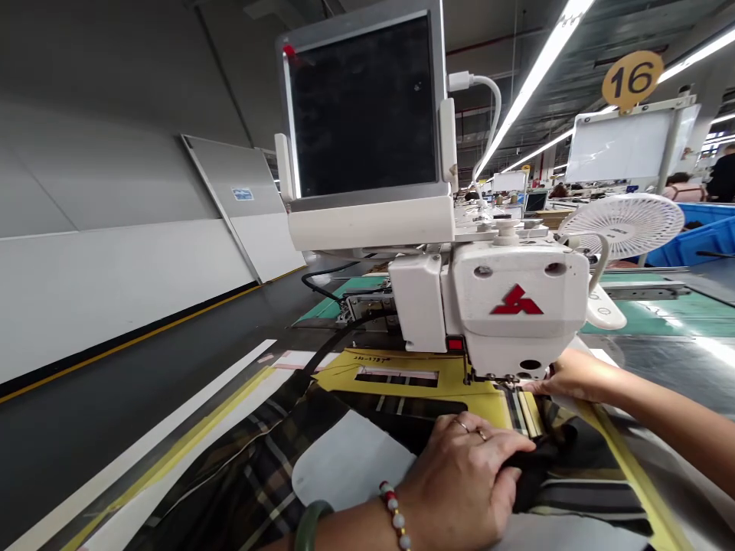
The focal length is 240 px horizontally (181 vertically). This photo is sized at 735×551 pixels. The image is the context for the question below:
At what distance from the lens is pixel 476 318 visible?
19.7 cm

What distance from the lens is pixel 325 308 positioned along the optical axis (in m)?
0.646

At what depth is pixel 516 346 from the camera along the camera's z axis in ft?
0.673

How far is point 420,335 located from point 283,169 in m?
0.244

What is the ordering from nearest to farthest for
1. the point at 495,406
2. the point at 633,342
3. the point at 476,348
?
1. the point at 476,348
2. the point at 495,406
3. the point at 633,342

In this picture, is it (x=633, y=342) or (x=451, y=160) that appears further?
(x=633, y=342)

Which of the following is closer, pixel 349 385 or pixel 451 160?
pixel 451 160

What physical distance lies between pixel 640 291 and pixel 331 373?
0.613 m

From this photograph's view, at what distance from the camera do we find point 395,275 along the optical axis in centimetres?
21.1

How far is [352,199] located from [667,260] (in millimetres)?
1485

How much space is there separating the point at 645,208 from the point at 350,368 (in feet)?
1.935

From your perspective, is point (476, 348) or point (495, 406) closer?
point (476, 348)

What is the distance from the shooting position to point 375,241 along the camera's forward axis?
21.4 cm

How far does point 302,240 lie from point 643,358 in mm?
509

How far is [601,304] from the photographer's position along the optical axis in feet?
0.658

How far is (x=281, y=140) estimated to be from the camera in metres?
0.235

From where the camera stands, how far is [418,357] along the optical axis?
1.255 feet

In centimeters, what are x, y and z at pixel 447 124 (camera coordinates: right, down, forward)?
(6.2, -15.2, 18.0)

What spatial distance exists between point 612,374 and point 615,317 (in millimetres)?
80

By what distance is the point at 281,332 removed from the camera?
0.576 metres

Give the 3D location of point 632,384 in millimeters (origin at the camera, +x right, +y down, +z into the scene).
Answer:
(241, 132, 191)

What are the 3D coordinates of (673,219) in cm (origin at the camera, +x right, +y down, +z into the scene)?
(50.4, -12.3, 33.9)

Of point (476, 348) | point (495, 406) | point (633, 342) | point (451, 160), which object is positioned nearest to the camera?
point (451, 160)
